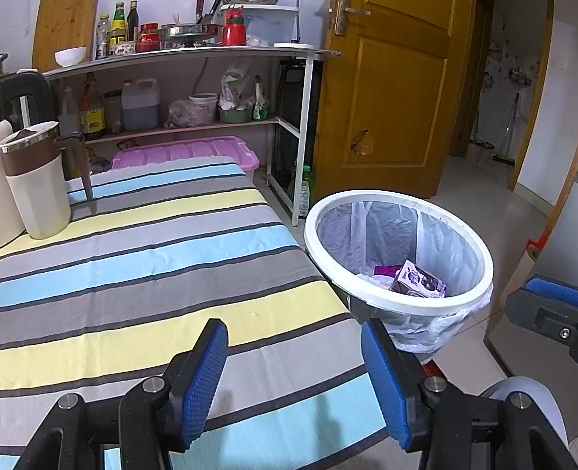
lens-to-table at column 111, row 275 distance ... 27 centimetres
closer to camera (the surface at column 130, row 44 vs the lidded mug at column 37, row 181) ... the lidded mug at column 37, row 181
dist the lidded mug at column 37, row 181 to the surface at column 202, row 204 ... 23 centimetres
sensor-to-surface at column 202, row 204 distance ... 39 centimetres
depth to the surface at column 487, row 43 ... 209 centimetres
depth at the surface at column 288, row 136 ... 130 centimetres
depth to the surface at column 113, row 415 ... 6 centimetres
